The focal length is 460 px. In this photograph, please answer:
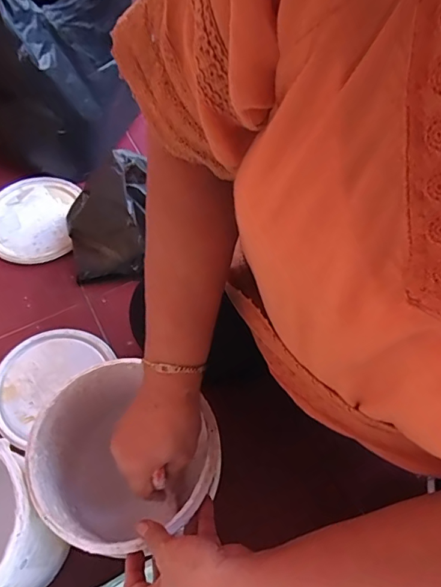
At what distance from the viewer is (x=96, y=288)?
729 millimetres

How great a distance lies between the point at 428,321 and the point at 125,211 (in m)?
0.535

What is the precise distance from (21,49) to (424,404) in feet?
2.300

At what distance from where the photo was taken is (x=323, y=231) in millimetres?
231

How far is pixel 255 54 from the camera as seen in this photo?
0.724ft

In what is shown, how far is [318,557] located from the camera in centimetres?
30.3

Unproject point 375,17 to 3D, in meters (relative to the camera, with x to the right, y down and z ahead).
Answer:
(0.059, -0.105, 0.181)

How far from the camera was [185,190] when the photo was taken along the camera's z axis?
0.361 metres

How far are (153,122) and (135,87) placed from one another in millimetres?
26

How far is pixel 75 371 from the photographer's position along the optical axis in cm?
66.1

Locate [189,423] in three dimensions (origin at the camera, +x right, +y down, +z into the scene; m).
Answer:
(-0.027, 0.117, 0.401)

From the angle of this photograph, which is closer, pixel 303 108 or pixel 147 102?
pixel 303 108

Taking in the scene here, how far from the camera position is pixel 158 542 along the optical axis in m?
0.363

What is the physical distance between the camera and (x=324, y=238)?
0.762 feet

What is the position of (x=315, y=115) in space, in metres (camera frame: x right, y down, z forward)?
(0.043, -0.079, 0.209)

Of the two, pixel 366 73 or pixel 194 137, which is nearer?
pixel 366 73

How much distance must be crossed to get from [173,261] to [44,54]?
495 millimetres

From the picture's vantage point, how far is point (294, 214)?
0.241 m

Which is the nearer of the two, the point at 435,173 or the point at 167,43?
the point at 435,173

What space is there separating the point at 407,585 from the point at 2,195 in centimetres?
81.2

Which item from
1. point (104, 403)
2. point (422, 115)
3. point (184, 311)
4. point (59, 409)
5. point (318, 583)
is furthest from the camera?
point (104, 403)

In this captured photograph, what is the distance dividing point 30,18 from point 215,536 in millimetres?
704

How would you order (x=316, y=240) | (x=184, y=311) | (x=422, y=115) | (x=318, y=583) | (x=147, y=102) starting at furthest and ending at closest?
(x=184, y=311)
(x=147, y=102)
(x=318, y=583)
(x=316, y=240)
(x=422, y=115)
